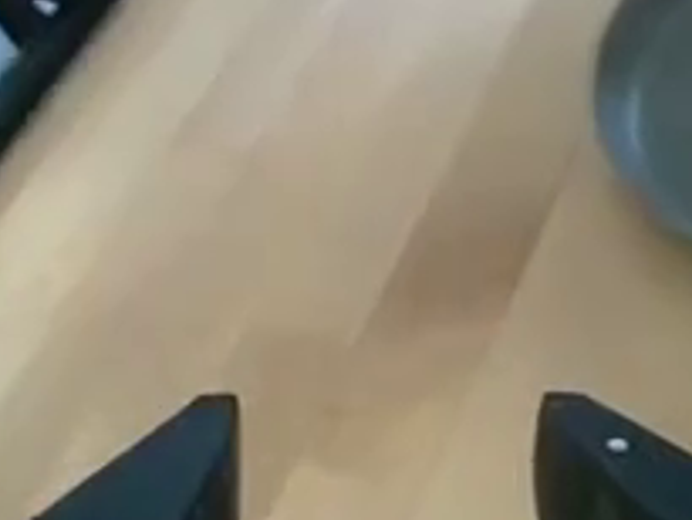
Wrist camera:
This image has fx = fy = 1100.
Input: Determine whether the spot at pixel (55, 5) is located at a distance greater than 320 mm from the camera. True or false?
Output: true
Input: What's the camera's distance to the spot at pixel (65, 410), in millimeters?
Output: 413 mm
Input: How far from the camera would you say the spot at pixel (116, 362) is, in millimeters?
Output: 419 mm
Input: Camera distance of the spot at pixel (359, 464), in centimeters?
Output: 34.8 cm
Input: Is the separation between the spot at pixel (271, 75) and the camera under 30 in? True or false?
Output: true
